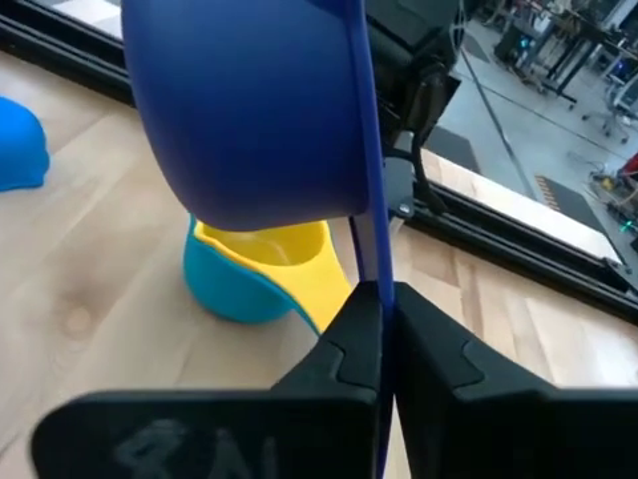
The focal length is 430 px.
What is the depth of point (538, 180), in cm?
325.9
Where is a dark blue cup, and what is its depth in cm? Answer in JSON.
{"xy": [250, 108], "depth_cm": 8.9}
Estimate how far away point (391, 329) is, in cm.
9.2
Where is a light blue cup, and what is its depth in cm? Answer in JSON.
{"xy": [229, 286], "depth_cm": 23.1}
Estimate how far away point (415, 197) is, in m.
0.421
